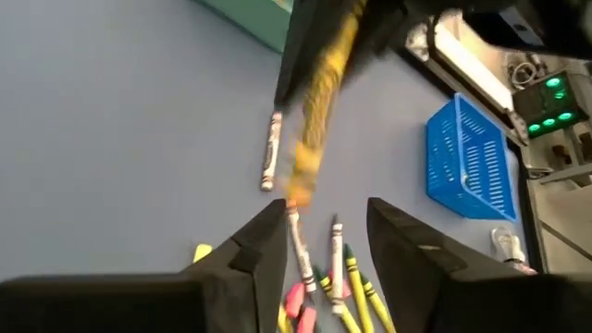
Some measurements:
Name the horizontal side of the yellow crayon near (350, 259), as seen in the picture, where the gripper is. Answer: Left.
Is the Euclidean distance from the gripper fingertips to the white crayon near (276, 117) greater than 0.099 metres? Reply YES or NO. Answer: YES.
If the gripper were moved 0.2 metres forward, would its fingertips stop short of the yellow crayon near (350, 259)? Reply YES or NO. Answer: NO.
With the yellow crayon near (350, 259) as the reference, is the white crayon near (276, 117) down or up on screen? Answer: Up.
